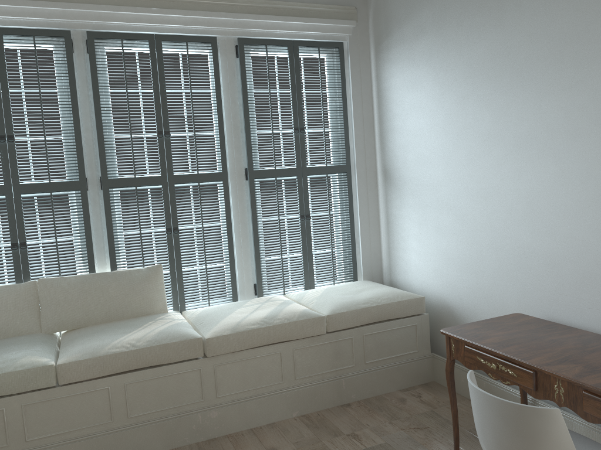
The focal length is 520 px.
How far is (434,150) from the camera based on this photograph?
3578 mm

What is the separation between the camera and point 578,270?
262cm

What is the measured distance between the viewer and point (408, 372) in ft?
11.8

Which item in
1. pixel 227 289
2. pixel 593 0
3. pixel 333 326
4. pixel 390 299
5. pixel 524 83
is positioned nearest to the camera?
pixel 593 0

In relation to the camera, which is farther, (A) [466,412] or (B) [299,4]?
(B) [299,4]

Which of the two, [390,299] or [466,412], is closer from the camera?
[466,412]

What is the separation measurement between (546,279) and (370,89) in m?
2.14

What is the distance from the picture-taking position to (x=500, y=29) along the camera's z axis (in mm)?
2929

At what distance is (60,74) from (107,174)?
0.71m

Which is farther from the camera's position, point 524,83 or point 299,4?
point 299,4

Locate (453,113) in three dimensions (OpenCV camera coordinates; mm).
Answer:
(989, -717, 3354)

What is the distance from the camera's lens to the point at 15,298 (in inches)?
126

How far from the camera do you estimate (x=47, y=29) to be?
131 inches

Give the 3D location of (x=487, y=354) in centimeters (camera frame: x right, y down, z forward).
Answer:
(86, 59, 238)

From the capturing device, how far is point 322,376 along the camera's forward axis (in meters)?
3.34

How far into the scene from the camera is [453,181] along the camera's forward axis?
342cm

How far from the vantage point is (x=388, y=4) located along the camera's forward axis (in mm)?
3906

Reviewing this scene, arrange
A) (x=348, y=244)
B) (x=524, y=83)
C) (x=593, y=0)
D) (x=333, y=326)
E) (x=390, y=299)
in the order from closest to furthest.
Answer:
(x=593, y=0) < (x=524, y=83) < (x=333, y=326) < (x=390, y=299) < (x=348, y=244)

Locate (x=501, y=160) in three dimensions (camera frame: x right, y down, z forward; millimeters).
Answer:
(1167, -373, 3021)

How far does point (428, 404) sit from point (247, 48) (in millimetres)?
2793

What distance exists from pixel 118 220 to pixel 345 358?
1.78 m

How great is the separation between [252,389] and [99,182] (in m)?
1.71

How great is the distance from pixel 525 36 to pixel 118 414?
301 centimetres
